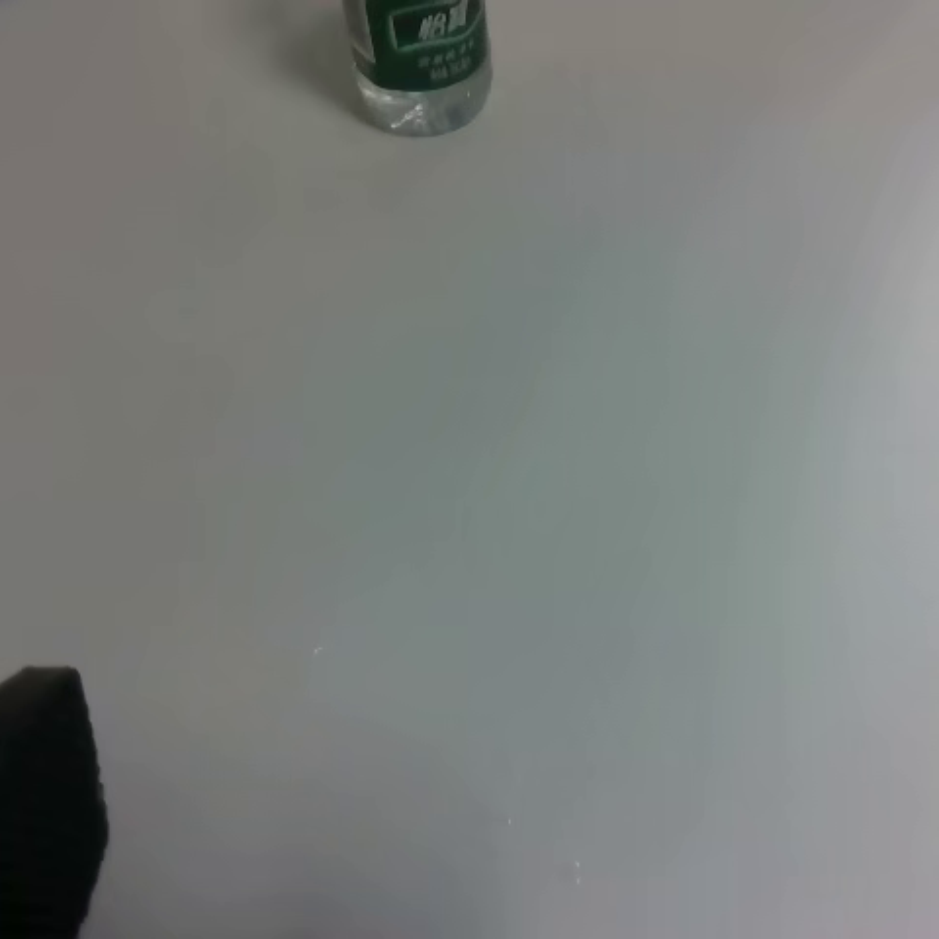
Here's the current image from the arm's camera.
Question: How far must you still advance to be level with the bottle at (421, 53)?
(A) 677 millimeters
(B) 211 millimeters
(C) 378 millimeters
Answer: (C)

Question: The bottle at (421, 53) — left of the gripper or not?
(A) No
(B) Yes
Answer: (B)

